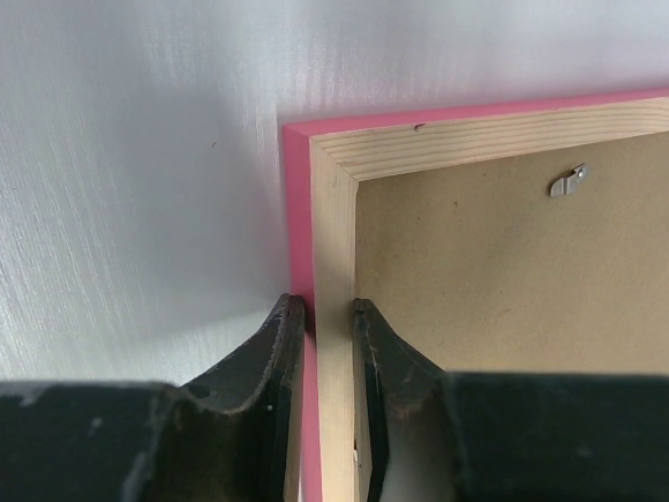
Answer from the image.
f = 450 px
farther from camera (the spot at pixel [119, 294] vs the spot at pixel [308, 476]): spot at pixel [308, 476]
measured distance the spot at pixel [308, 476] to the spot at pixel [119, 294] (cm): 10.9
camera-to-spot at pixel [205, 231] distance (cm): 12.7
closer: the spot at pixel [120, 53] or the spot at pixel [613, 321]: spot at pixel [120, 53]
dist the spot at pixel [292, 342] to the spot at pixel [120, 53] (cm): 7.5
